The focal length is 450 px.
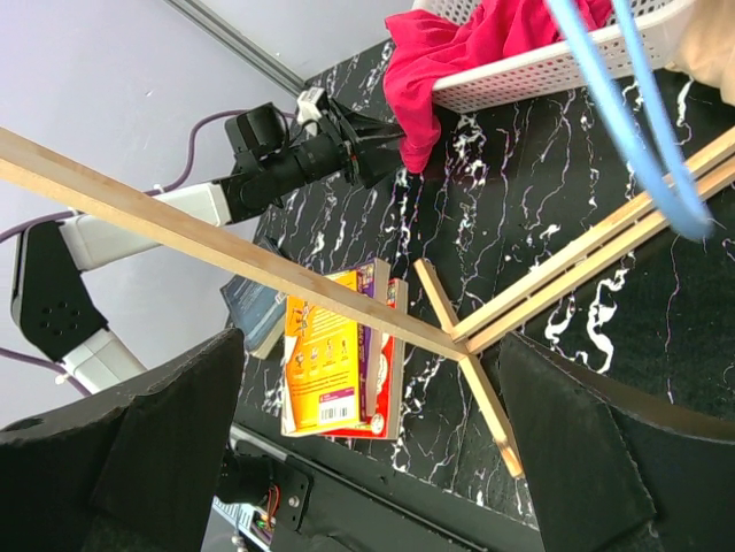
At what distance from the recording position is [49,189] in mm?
224

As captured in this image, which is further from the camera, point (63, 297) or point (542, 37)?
point (542, 37)

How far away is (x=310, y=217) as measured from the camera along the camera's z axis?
81.7 cm

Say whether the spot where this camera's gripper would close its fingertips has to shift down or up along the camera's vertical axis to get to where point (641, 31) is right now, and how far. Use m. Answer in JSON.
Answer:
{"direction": "up", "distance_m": 0.233}

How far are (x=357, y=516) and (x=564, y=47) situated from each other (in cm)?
54.2

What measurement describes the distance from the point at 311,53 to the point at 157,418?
98.4cm

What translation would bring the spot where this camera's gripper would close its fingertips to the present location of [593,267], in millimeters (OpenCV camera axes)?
(208, -32, 268)

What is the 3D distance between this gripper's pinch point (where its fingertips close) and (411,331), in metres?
0.266

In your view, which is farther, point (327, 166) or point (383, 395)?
point (327, 166)

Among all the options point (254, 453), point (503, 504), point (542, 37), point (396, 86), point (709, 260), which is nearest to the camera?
point (709, 260)

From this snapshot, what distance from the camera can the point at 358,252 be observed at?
68.9 cm

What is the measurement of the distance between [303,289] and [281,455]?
16.44 inches

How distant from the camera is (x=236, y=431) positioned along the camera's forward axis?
75.3 centimetres

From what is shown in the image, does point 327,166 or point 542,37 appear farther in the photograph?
point 327,166

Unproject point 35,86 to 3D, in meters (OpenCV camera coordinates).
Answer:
(-0.534, -0.307, 0.704)

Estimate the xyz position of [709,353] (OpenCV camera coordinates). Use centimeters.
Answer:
(26.5, 5.7, 34.9)

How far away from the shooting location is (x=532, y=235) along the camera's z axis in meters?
0.492

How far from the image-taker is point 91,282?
0.758 m

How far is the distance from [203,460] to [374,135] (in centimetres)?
54.6

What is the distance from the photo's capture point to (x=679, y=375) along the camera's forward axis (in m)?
0.357

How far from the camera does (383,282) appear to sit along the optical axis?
58.8 centimetres

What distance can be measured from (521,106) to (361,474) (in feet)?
1.641

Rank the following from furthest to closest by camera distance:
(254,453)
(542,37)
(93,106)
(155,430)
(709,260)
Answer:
(93,106) > (254,453) > (542,37) > (709,260) > (155,430)

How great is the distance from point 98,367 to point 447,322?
0.375 m

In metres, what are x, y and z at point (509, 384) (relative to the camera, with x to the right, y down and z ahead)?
(0.042, 0.032, 0.138)

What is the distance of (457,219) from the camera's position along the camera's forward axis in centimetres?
57.4

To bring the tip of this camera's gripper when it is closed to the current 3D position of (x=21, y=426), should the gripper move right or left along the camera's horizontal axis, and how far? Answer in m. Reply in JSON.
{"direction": "left", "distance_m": 0.057}
